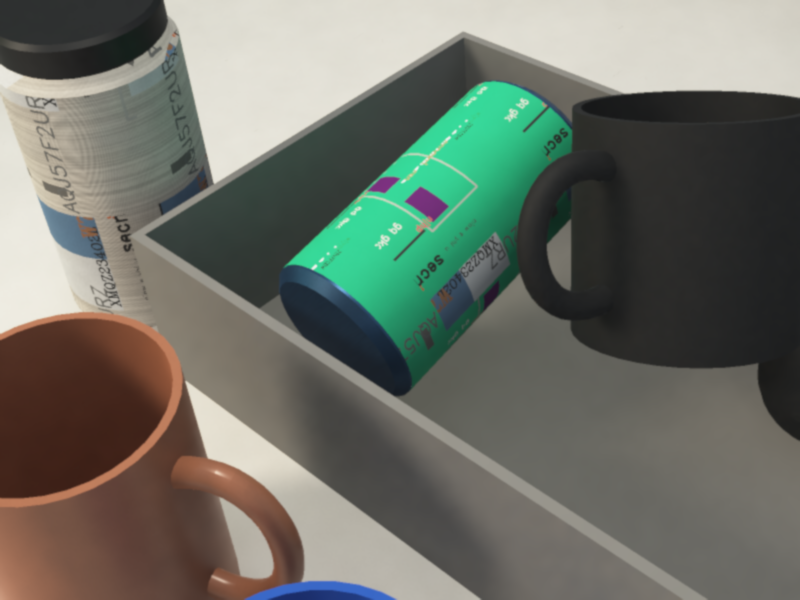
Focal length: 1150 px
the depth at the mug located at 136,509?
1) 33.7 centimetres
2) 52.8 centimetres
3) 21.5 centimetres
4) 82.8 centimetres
1)
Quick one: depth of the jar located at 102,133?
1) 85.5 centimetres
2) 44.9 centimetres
2)
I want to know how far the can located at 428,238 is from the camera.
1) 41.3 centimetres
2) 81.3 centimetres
1)
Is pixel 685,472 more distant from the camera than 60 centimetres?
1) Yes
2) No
2)
